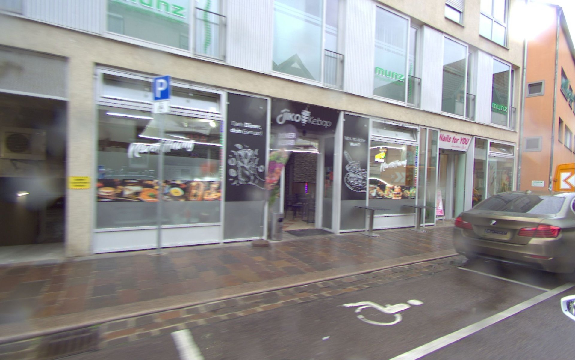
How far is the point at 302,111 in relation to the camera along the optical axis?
7.32 meters

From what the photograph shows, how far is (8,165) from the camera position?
9.59 meters

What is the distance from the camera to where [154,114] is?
527 centimetres

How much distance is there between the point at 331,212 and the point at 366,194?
1.23 metres

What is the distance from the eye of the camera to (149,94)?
5155 millimetres

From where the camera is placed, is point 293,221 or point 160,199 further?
point 293,221

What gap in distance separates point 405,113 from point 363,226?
142 inches

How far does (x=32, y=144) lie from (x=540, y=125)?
73.4 feet

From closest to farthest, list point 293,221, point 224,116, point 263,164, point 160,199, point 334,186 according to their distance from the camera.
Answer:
point 160,199, point 224,116, point 263,164, point 334,186, point 293,221

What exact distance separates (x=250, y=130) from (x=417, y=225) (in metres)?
5.93

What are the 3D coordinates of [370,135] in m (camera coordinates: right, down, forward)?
(2.32, -1.28, 8.45)

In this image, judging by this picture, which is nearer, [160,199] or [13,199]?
[160,199]

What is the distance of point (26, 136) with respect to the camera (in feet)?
30.5

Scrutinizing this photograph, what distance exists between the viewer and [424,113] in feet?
31.5

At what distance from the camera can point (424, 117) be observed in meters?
9.60

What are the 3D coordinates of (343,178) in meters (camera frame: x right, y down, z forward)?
(1.46, -0.10, 7.97)

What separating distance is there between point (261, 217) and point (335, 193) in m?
2.33

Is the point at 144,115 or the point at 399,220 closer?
the point at 144,115

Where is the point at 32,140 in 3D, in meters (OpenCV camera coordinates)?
(-8.22, -1.27, 9.43)

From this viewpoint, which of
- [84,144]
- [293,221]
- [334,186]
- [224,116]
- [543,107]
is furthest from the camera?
[543,107]

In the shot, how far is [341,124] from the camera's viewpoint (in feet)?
26.2

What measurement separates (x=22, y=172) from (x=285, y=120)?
30.3 ft

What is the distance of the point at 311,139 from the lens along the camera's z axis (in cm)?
1269
